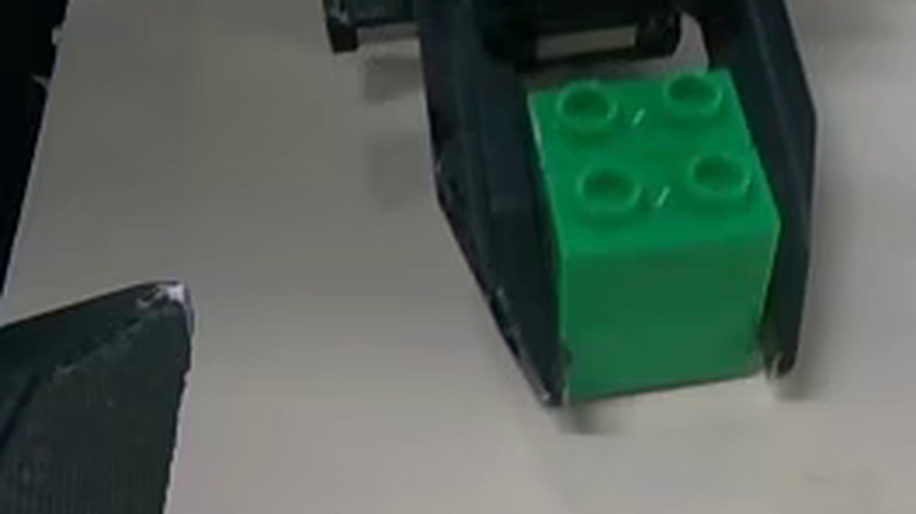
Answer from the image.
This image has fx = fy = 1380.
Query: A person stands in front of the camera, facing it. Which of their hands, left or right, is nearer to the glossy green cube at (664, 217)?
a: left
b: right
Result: a
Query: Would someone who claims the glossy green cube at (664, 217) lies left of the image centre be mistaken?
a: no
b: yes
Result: b
